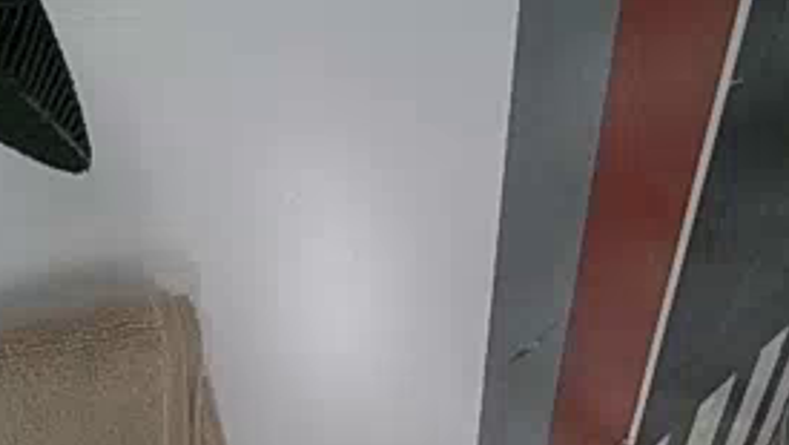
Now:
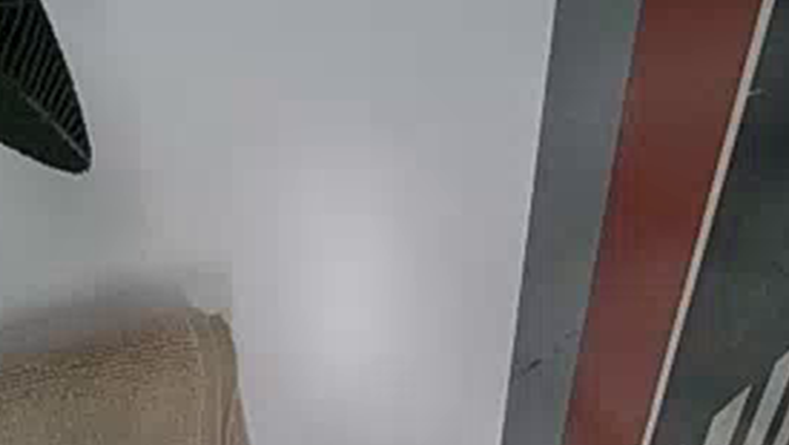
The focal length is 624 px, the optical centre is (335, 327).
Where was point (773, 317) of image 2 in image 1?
[757, 306]
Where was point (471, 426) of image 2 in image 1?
[449, 413]
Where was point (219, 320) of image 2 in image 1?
[185, 299]
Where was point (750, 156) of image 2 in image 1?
[731, 146]
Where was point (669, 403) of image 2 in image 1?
[656, 392]
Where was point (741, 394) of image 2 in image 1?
[727, 382]
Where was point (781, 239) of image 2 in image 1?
[764, 229]
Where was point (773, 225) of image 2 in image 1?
[755, 215]
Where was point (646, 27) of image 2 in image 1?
[627, 18]
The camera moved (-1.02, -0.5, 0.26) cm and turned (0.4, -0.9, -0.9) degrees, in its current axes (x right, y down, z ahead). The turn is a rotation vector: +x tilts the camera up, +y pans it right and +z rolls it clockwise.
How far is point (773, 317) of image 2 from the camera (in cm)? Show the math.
Match in image 1: (757, 306)
Lens distortion: small
With the camera's turn undone = (757, 306) rotated by (-0.4, 0.9, 0.9) degrees = (772, 317)
Shift in x = 772 - 773 = -1 px, too small to triangulate
Depth: about 395.7 cm
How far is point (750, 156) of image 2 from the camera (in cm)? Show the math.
Match in image 1: (731, 146)
Lens distortion: small
With the camera's turn undone = (731, 146) rotated by (-0.4, 0.9, 0.9) degrees = (747, 155)
Shift in x = 747 - 750 = -3 px, too small to triangulate
Depth: about 273.8 cm
